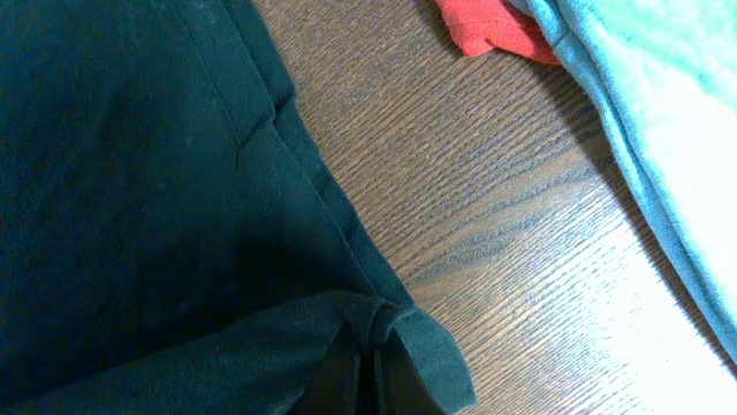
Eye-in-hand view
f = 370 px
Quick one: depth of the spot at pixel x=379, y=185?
~16.1 cm.
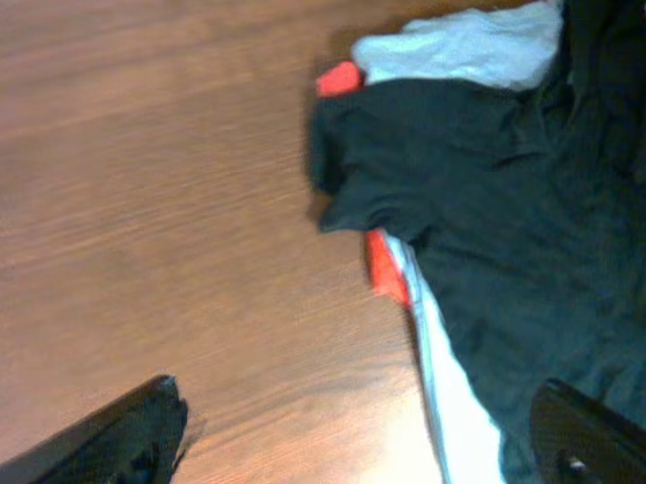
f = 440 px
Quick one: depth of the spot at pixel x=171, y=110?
~36.6 cm.
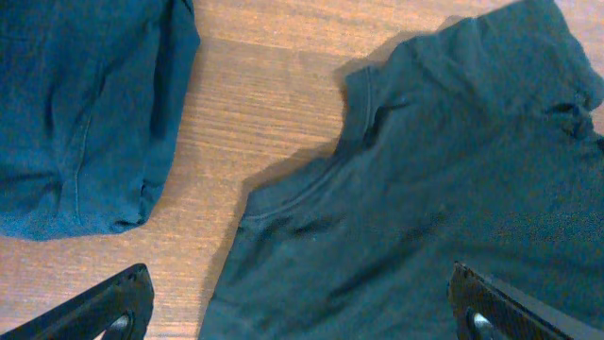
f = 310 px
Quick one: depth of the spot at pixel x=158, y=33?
~24.7 cm.
